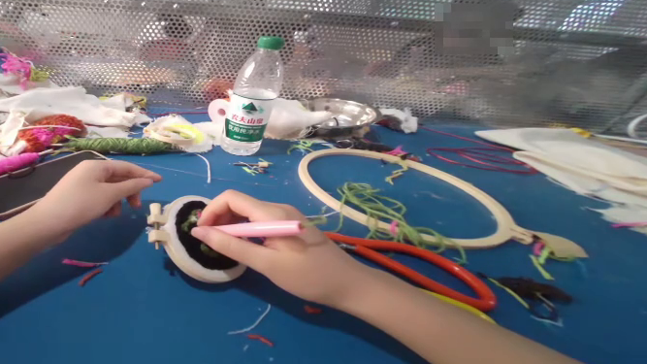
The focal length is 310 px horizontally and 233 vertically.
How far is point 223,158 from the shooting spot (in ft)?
1.468

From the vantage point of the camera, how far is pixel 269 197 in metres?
0.401

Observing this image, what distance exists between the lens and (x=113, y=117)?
0.412 meters

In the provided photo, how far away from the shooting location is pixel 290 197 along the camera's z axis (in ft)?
1.361

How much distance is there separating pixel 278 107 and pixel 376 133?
0.763 ft

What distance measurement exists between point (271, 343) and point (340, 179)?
29.2 cm

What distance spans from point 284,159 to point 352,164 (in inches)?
4.13

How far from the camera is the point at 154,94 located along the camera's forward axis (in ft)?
2.032

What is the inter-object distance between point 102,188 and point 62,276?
95 millimetres

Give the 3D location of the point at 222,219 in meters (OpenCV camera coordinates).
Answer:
(-0.076, 0.044, 0.259)

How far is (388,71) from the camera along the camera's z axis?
1427mm

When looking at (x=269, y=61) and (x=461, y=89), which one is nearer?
(x=269, y=61)

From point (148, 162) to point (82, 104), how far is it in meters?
0.217

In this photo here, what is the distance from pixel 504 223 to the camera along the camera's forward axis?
502mm

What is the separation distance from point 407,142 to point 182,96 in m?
0.471

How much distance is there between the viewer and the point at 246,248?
23.1cm

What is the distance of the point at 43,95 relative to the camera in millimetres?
360

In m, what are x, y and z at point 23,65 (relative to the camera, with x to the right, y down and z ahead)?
(-0.493, -0.260, 0.358)

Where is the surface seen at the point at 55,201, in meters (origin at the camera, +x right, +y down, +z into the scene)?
(-0.182, 0.028, 0.179)
